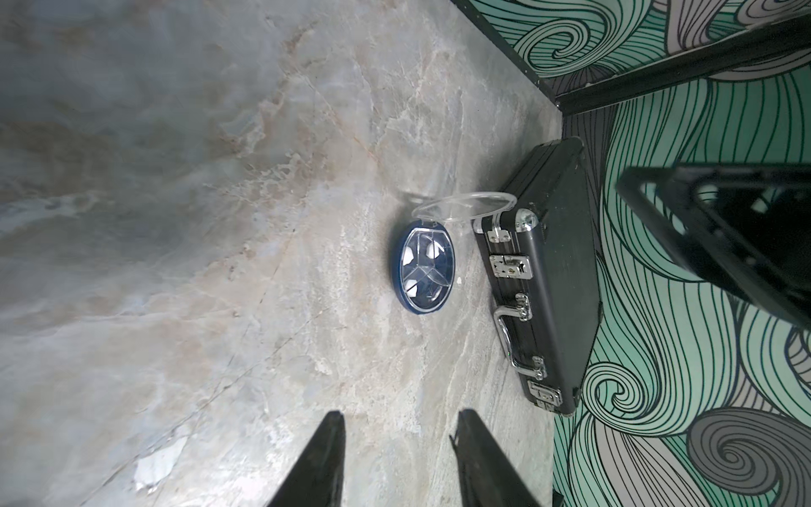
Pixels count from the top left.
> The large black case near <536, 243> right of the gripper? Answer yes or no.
yes
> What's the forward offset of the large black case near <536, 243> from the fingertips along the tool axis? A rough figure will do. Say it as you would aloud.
nineteen centimetres
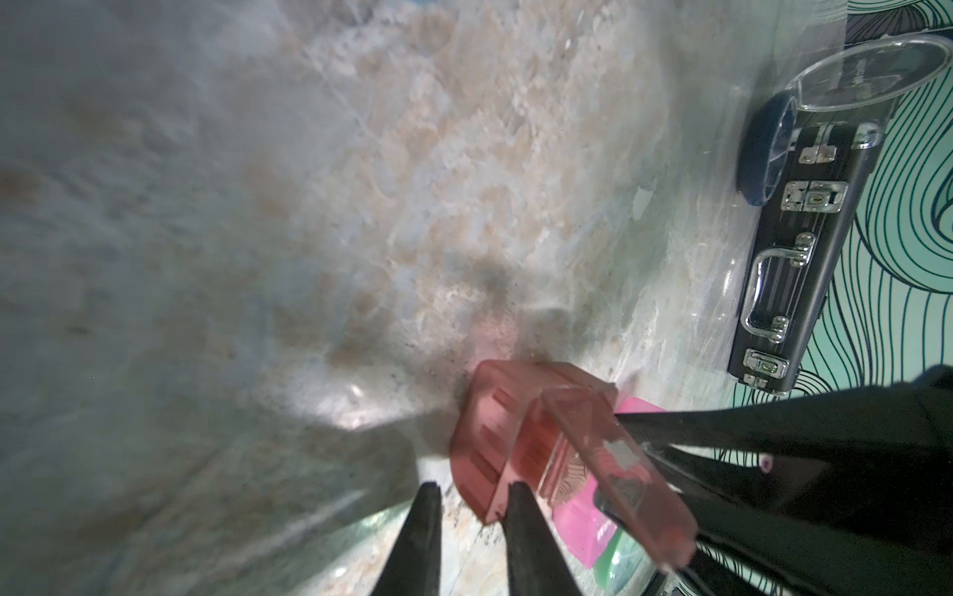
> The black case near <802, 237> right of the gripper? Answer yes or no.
yes
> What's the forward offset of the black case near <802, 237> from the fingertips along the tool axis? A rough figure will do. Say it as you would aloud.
twenty-six centimetres
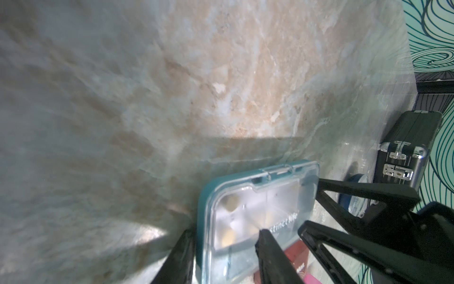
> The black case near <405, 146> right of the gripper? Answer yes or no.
yes
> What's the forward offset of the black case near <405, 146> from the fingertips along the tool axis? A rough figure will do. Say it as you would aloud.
twenty-one centimetres
